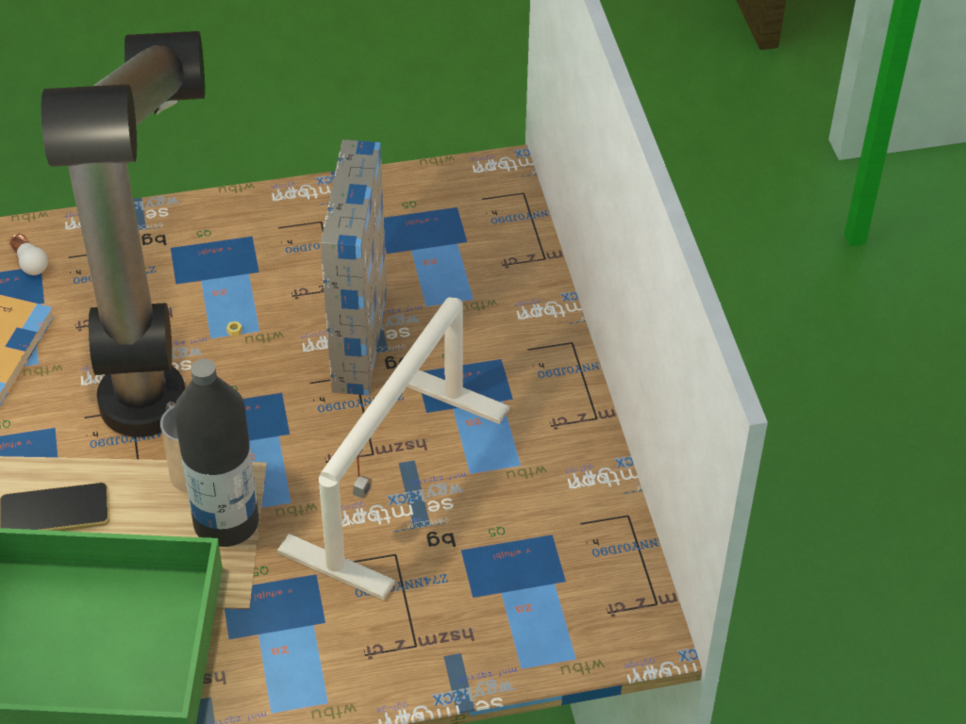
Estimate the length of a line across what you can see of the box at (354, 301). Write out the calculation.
Physical size ~ 35.9 cm
Edge pixels: (348, 140), (358, 394)
Apparent size = sqrt((358 - 348)**2 + (394 - 140)**2) = 254 px
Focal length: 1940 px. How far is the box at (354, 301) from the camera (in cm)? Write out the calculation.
Distance = focal length * physical size / apparent size = 1940 * 35.9 / 254 = 274.2 cm
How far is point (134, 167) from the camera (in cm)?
441.5
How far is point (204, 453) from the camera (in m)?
2.414
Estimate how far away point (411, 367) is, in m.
2.507
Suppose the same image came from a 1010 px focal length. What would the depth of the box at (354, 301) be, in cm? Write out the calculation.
Distance = focal length * physical size / apparent size = 1010 * 35.9 / 254 = 142.8 cm
